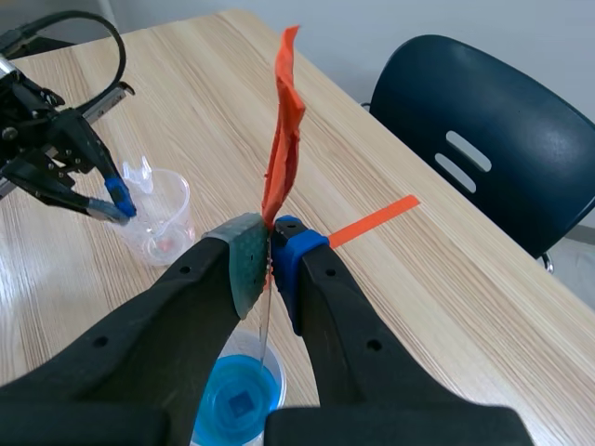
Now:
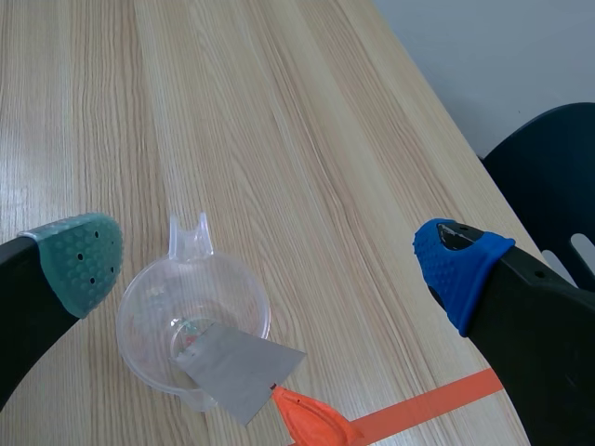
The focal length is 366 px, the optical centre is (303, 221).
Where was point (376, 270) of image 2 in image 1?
hidden
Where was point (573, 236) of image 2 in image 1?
[447, 133]
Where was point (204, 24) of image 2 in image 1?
[133, 63]
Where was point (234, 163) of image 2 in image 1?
[170, 141]
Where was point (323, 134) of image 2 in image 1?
[231, 109]
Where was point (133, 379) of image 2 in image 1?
[126, 271]
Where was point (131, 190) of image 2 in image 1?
hidden
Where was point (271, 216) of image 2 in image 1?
[201, 165]
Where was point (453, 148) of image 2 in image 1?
[329, 94]
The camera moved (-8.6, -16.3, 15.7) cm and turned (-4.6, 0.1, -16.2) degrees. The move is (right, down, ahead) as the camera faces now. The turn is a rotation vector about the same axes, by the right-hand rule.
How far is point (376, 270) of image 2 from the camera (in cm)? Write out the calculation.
Same point in image 1: hidden, so can't triangulate
Depth: about 37.7 cm
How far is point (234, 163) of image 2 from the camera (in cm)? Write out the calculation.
Same point in image 1: (170, 141)
Lens distortion: small
Without the rotation = (170, 141) rotated by (4.6, -0.1, 16.2) degrees = (198, 75)
Disparity in y = 75 - 163 = -88 px
Pixels from centre = 75 - 221 = -146 px
Depth = (focal length * move down - pixels from centre * move ahead) / disparity = (366 * (-16.3) - (-146) * 15.7) / (-88) = (-5965.8 - (-2292.2)) / (-88) = -3673.6 / (-88) = 41.7 cm
